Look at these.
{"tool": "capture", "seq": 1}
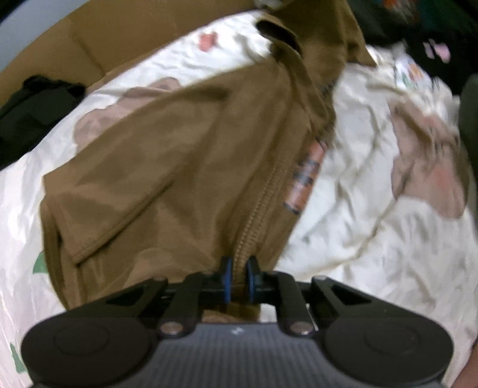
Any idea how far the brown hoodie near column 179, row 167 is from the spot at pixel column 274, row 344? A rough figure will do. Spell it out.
Eight inches
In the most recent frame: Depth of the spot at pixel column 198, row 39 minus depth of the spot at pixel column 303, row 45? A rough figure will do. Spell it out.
Four inches
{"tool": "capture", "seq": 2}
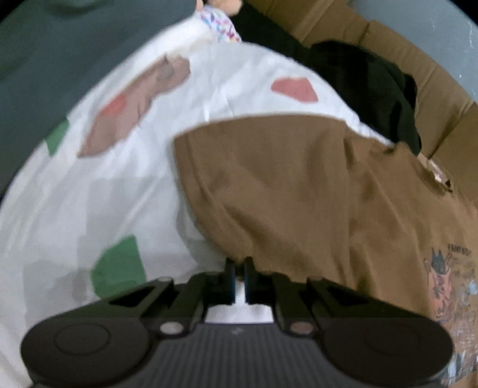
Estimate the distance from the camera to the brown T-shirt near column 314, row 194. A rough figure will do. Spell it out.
Eight inches
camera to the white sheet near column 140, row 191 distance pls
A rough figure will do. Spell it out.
Eight inches
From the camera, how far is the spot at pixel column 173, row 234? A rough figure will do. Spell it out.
Seven inches
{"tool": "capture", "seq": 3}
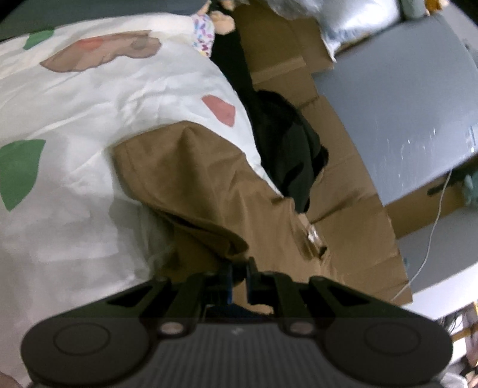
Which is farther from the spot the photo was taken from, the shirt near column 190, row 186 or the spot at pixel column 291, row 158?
The spot at pixel column 291, row 158
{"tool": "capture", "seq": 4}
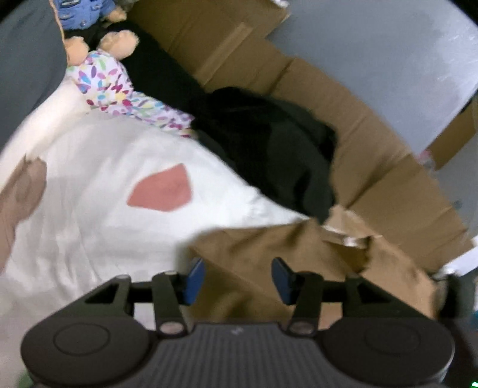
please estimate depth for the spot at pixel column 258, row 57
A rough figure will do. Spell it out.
Thirteen inches
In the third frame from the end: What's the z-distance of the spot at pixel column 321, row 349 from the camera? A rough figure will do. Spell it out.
Two inches
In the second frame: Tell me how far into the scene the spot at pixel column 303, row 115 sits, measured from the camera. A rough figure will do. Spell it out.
Nine inches
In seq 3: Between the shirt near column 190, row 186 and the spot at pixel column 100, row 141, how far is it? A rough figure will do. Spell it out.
Four inches
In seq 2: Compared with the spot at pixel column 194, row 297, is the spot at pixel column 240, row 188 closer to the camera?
No
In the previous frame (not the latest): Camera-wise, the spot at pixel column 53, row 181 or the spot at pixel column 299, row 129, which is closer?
The spot at pixel column 53, row 181
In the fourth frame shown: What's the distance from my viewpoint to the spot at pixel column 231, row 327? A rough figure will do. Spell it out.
Two inches
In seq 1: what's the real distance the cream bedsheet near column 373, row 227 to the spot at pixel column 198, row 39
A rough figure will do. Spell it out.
Eighteen inches
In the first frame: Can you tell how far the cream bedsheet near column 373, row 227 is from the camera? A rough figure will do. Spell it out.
Seven inches
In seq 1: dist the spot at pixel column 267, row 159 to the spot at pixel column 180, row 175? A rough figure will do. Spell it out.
Three inches
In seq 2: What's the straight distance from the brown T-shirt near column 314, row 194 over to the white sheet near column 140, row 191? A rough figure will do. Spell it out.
Seven inches
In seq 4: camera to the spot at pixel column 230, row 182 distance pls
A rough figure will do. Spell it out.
Twelve inches
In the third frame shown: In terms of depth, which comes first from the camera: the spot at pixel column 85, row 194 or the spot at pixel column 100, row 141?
The spot at pixel column 85, row 194
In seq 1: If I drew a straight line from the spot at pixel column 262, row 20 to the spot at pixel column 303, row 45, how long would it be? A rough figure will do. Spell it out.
Three inches
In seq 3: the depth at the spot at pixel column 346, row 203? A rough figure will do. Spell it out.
Twenty-two inches
